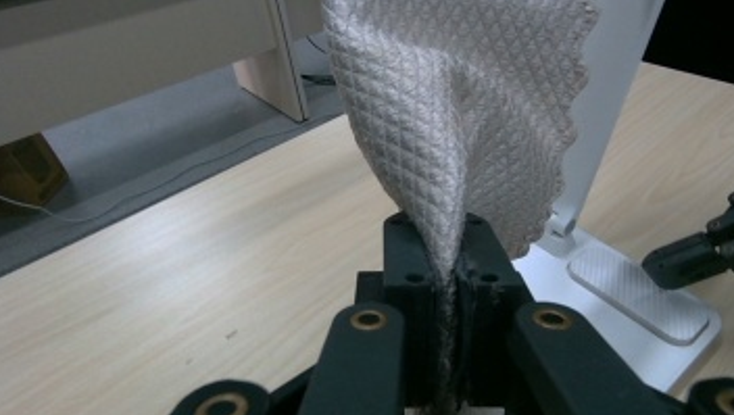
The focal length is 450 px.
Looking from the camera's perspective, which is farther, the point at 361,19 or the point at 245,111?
the point at 245,111

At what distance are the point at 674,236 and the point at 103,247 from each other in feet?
1.637

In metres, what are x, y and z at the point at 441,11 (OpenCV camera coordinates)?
(0.016, -0.042, 0.097)

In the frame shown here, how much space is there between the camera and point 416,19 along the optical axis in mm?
97

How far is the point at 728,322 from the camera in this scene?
28.7 cm

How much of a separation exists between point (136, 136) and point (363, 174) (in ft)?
6.028

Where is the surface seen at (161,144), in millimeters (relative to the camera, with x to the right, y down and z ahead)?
(-839, -256, 1914)

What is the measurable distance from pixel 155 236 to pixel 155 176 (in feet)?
4.684

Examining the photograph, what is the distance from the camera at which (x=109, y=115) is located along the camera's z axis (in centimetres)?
218.0

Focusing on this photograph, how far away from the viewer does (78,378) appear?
12.75 inches

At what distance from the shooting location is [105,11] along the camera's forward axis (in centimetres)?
132.4

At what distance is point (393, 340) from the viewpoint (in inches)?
2.54

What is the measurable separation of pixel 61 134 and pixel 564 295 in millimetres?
2340

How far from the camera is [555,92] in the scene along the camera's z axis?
0.106m

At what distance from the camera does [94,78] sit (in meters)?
1.390

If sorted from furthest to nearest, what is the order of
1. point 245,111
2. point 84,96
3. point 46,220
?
1. point 245,111
2. point 46,220
3. point 84,96

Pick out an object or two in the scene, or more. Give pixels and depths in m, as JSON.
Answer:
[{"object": "diamond waffle weave", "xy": [455, 99], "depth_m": 0.098}]

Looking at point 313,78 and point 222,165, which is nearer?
point 222,165
